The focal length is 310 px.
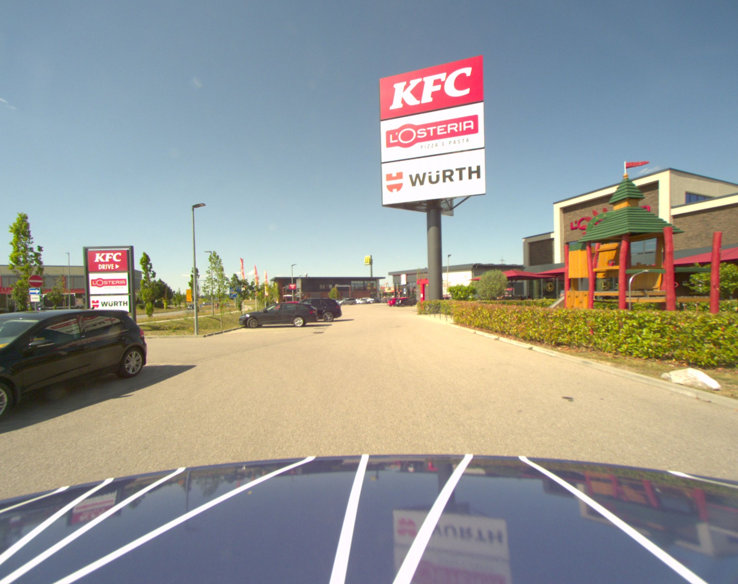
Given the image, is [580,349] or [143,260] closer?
[580,349]

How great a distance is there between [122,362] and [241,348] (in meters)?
4.89

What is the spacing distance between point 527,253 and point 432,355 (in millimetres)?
26939

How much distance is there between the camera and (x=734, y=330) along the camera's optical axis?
5.34 metres

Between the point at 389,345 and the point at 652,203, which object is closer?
the point at 389,345

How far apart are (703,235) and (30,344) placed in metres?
30.4

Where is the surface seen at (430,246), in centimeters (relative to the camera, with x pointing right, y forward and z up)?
(517, 2593, 376)

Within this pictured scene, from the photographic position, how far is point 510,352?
8.80 m

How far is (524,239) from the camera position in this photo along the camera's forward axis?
31.1 metres

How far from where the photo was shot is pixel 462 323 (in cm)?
1477

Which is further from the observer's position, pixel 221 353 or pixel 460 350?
pixel 221 353

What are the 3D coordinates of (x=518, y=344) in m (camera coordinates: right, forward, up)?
(4.61, 9.45, -1.64)

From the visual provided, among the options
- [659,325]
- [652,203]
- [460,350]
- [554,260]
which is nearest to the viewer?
[659,325]

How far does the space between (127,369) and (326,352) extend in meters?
4.99

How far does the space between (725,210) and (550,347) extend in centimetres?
2047

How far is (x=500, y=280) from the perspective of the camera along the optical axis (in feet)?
56.6

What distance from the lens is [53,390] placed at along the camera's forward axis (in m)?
4.75

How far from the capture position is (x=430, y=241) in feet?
85.1

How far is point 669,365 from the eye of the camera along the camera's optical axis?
6.31 metres

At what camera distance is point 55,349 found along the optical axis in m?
5.29

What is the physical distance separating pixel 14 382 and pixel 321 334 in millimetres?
10952

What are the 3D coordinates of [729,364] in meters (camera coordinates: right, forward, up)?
(6.34, 5.42, -1.28)

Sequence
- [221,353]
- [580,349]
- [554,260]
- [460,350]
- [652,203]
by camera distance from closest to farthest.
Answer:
[580,349]
[460,350]
[221,353]
[652,203]
[554,260]
